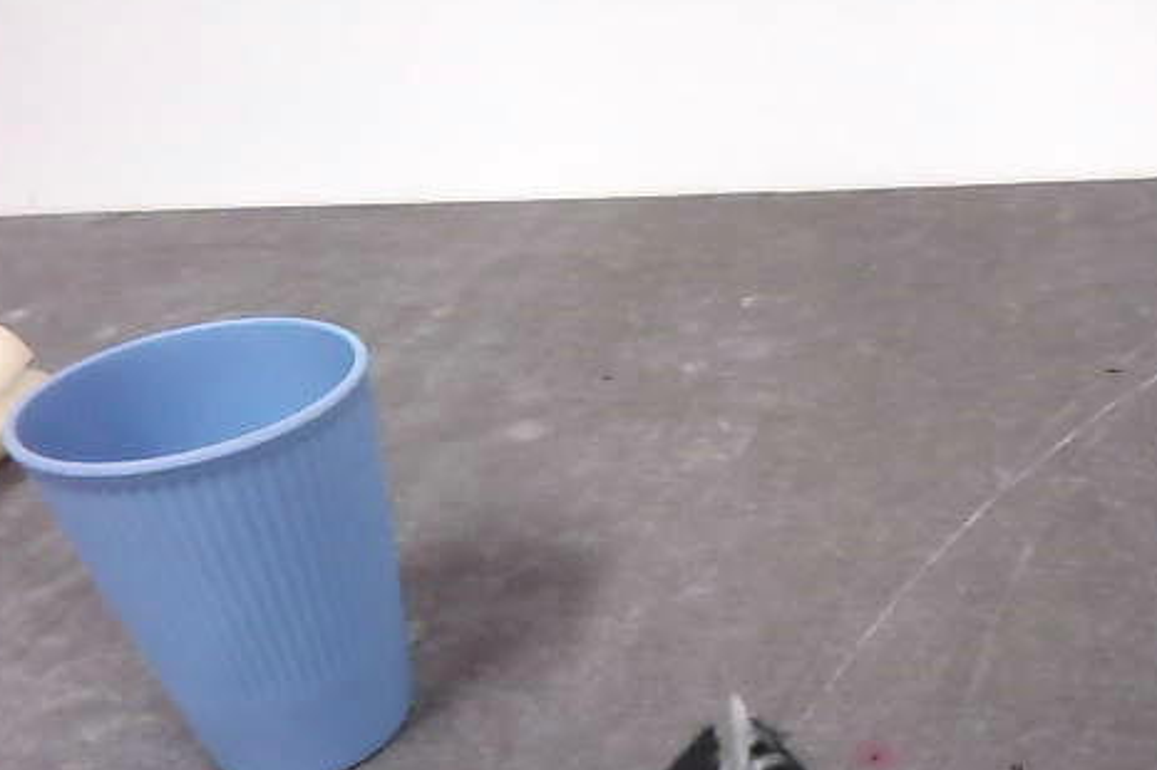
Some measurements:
- What is the longest dimension of the ribbed blue plastic cup? Tell me briefly.
- The estimated length of the ribbed blue plastic cup is 4.9 in.
